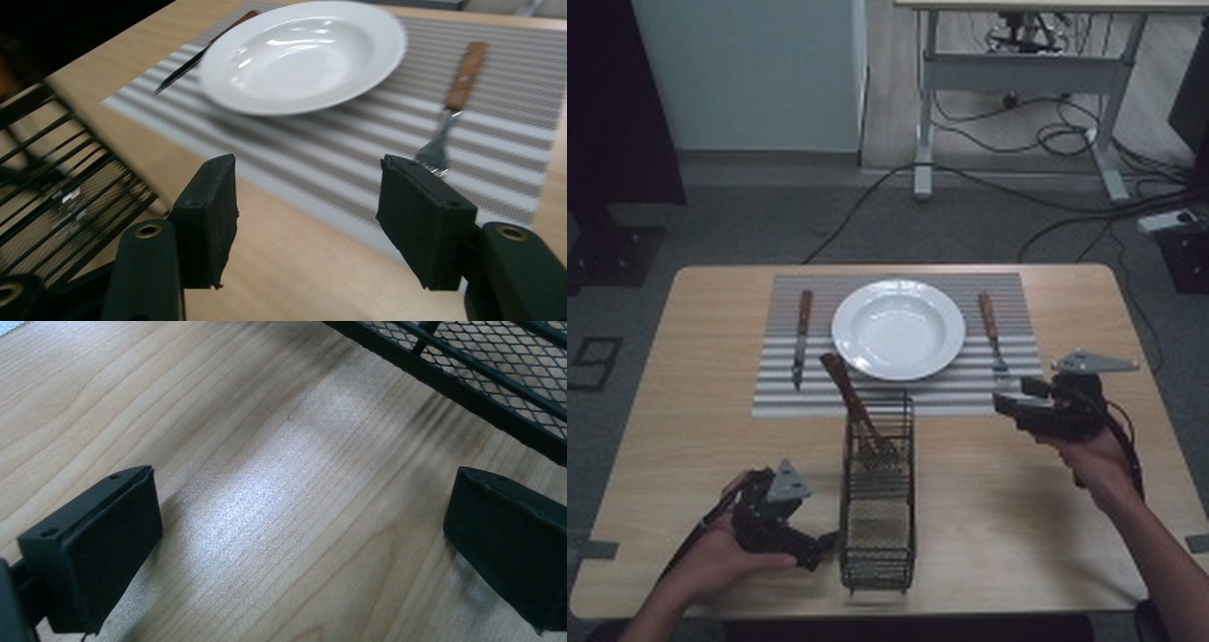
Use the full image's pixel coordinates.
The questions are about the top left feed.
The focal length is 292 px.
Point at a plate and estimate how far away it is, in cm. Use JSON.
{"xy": [304, 54], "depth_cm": 34.3}
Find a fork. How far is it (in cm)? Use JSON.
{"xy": [456, 94], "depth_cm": 24.9}
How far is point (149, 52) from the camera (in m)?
0.453
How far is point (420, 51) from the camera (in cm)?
31.3
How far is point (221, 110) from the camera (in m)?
0.314
